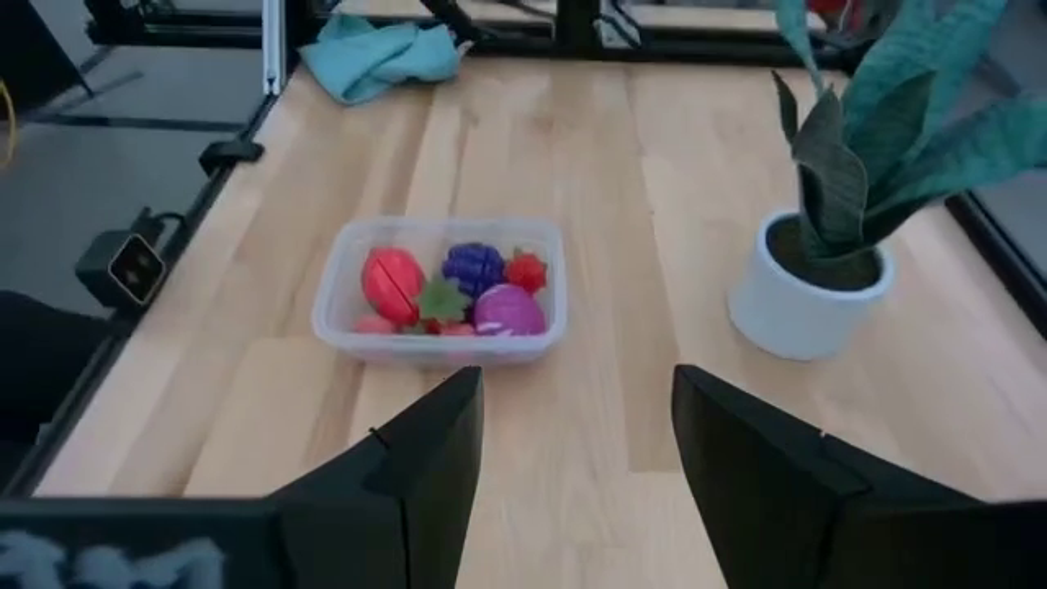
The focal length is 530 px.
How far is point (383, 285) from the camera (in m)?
0.384
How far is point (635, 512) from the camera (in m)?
0.328
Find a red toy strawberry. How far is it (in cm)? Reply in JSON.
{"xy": [525, 269], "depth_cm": 40.1}
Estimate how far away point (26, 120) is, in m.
2.087
